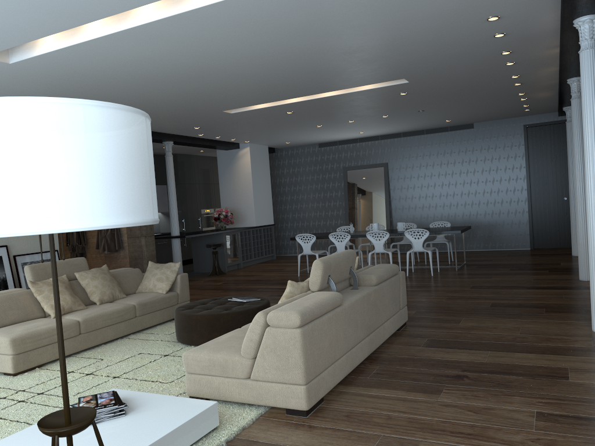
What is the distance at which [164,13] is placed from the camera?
4.22 m

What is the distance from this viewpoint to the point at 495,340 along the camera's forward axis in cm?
479

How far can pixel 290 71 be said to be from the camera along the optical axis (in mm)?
6185

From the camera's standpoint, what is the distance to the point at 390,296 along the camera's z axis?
5.05 metres

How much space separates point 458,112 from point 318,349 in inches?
317

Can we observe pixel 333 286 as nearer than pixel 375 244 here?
Yes

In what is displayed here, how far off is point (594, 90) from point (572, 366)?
97.8 inches

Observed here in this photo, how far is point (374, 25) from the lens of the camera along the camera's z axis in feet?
15.7

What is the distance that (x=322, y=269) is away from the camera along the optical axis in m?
4.08

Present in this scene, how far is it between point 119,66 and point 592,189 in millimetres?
4858

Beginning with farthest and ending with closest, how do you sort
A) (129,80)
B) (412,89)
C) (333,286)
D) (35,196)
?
(412,89) > (129,80) > (333,286) > (35,196)

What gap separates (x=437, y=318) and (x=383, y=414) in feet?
8.80

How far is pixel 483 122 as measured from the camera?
11.9 metres

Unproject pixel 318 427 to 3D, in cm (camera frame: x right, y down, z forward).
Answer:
(13, 127, 319)

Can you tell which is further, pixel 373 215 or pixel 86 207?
pixel 373 215

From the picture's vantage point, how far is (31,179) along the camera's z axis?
4.51 ft

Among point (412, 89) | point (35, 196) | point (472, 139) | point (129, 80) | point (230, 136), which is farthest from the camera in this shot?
point (472, 139)

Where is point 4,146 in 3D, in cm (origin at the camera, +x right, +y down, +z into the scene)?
(-77, -20, 136)

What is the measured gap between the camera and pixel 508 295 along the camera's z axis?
673 cm

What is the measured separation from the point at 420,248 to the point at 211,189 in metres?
7.76

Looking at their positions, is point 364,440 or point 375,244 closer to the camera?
point 364,440

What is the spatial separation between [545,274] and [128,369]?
647 centimetres

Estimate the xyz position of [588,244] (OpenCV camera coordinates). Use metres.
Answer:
(2.72, 0.20, 4.81)
